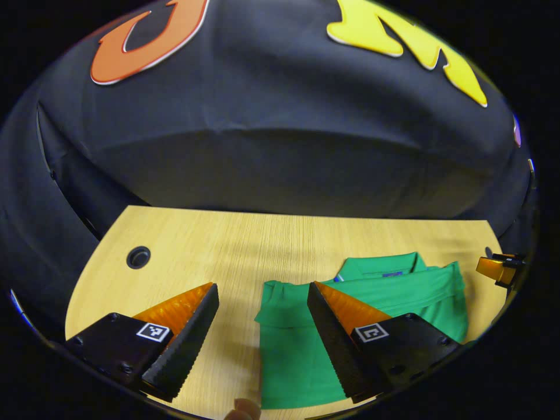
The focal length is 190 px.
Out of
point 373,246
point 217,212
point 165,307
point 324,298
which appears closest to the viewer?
point 165,307

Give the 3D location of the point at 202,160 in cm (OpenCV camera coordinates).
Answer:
(-11.3, -8.4, 24.9)

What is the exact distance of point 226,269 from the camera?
0.256 m

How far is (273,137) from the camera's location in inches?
8.73

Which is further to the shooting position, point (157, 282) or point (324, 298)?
point (157, 282)

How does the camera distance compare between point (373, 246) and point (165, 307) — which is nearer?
point (165, 307)

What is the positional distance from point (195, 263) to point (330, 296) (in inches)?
8.73

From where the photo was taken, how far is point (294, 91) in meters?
0.179

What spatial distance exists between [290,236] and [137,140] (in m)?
0.315

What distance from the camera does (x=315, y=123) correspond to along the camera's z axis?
0.674ft

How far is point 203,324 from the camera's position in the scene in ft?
0.305

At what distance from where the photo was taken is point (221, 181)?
0.279 m

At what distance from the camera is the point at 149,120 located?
0.193 m

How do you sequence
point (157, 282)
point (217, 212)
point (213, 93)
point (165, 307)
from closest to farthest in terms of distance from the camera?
point (165, 307), point (213, 93), point (157, 282), point (217, 212)

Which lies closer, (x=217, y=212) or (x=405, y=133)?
(x=405, y=133)

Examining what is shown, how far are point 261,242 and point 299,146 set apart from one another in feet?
0.581

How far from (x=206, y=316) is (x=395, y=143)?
0.995ft

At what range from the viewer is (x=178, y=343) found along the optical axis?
56 millimetres

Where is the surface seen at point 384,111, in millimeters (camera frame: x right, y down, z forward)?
(136, -143, 180)

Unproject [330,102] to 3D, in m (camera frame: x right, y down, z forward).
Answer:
(0.063, -0.146, 0.185)

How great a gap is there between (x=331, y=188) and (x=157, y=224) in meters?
0.336

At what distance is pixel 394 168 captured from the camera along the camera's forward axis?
0.782 feet

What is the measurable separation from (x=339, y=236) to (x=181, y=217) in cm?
30.3
